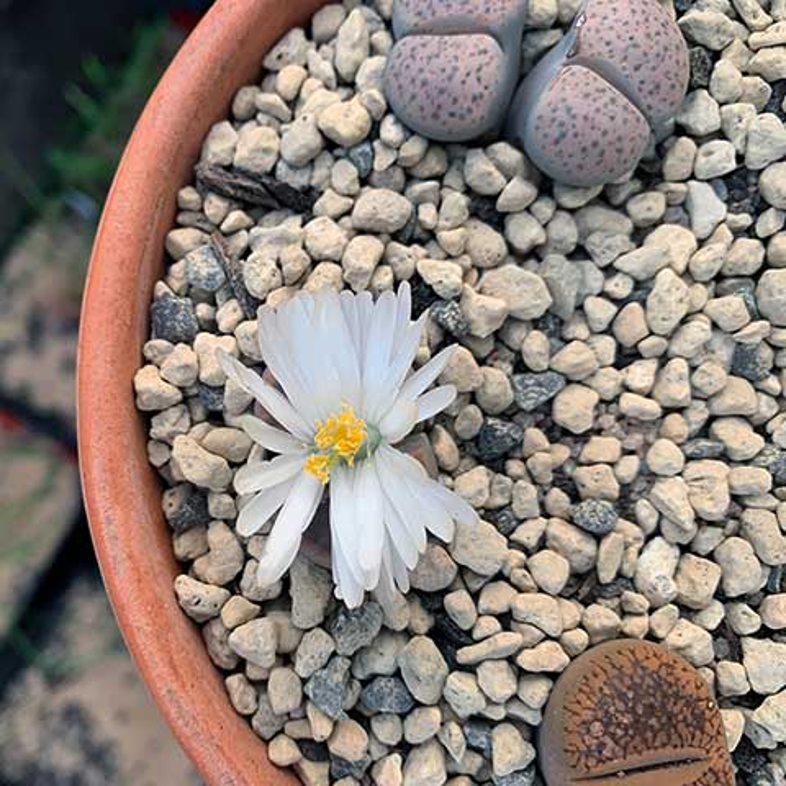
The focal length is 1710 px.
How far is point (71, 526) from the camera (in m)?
0.29
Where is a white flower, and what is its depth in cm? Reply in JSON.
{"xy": [344, 438], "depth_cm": 18.5}
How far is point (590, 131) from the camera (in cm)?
20.3
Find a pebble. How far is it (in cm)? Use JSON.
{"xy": [518, 290], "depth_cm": 20.8}
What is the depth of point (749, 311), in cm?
21.2
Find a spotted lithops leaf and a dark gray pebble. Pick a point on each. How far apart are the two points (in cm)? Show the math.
Spotted lithops leaf: at (583, 130), depth ≈ 20.3 cm
Dark gray pebble: at (329, 686), depth ≈ 19.9 cm
Offset in the image plane ≈ 7.2 cm
Depth offset = 20.3 − 19.9 = 0.4 cm
Straight-line distance = √(offset in the image plane² + depth offset²) = √(7.2² + 0.4²) = 7.2 cm
